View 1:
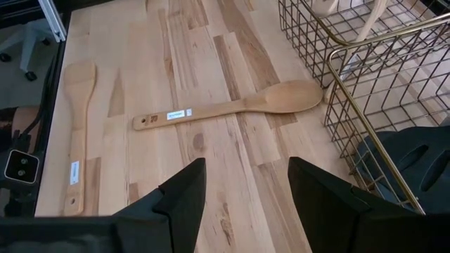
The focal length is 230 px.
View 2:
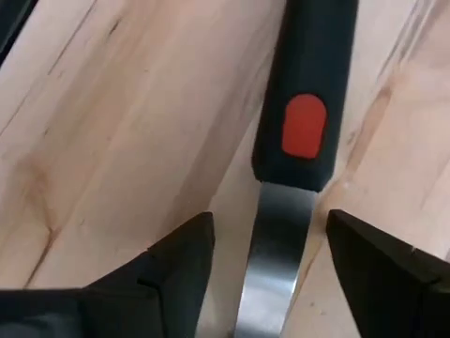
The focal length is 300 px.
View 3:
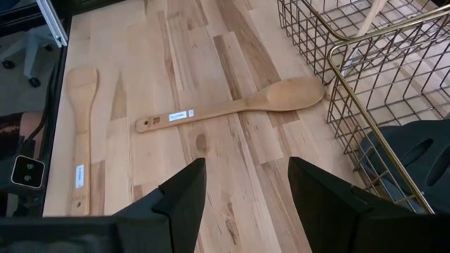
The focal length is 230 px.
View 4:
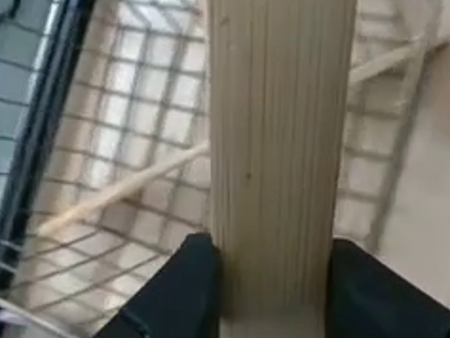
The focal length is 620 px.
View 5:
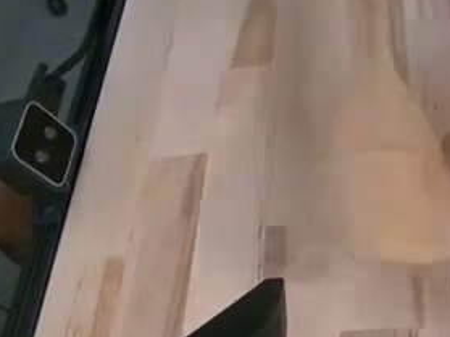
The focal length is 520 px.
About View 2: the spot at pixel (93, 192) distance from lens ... 106 millimetres
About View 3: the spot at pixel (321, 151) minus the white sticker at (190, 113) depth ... -57 millimetres
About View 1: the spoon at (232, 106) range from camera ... 368 millimetres
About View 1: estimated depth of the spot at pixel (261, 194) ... 299 millimetres
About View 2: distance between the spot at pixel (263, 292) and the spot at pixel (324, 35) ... 79 millimetres
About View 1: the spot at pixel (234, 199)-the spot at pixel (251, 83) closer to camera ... the spot at pixel (234, 199)
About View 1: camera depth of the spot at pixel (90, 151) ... 358 millimetres
